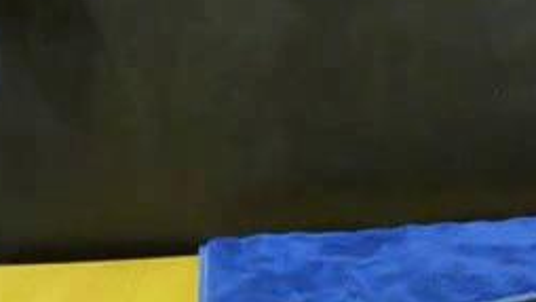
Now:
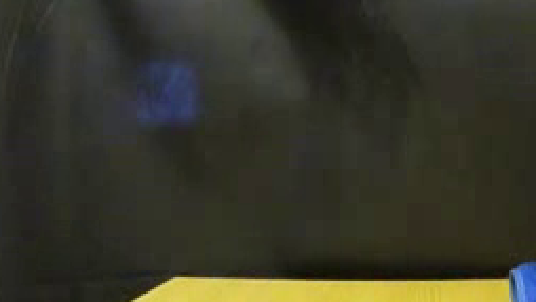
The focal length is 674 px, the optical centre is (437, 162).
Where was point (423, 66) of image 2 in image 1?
[105, 22]
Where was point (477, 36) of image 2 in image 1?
out of view
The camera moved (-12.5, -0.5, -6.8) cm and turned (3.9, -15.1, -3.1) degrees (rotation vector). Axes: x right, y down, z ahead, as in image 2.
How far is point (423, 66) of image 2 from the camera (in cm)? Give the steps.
Match in image 1: (105, 22)
Lens distortion: too large to triangulate
Depth ≈ 68.2 cm
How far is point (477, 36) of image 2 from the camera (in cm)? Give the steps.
Match in image 1: out of view, so can't triangulate
Depth ≈ 67.0 cm
